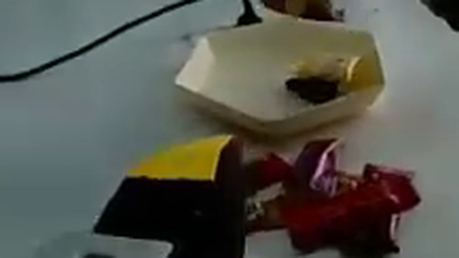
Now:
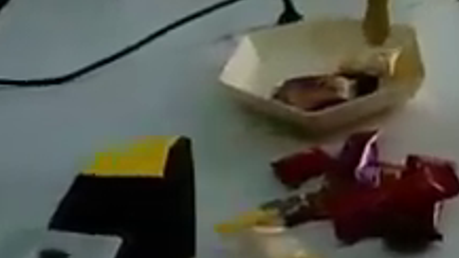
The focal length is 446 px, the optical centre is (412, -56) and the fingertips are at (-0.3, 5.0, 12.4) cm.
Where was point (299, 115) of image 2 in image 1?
[255, 120]
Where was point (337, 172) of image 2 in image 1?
[293, 180]
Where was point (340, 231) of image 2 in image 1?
[296, 241]
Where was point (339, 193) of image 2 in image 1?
[295, 202]
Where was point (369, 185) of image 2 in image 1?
[324, 194]
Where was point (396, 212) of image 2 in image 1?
[353, 223]
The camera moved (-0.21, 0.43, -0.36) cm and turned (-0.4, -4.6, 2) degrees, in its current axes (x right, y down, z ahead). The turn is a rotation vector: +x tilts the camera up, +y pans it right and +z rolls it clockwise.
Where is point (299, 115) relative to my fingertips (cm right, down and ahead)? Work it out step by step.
In image 1: (255, 120)
Lens distortion: too large to triangulate
Depth ≈ 32.9 cm
Right of the camera ≈ -9.0 cm
Down from the camera ≈ 13.7 cm
From the fingertips = (right, down, depth) - fingertips = (-9.0, 13.7, 32.9) - (-0.3, 5.0, 12.4) = (-8.7, 8.7, 20.5) cm
Between the fingers? no
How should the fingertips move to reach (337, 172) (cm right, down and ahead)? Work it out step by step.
In image 1: (293, 180)
Lens distortion: too large to triangulate
Depth ≈ 28.1 cm
Right of the camera ≈ -5.3 cm
Down from the camera ≈ 16.1 cm
From the fingertips = (right, down, depth) - fingertips = (-5.3, 16.1, 28.1) - (-0.3, 5.0, 12.4) = (-5.0, 11.1, 15.7) cm
Between the fingers? no
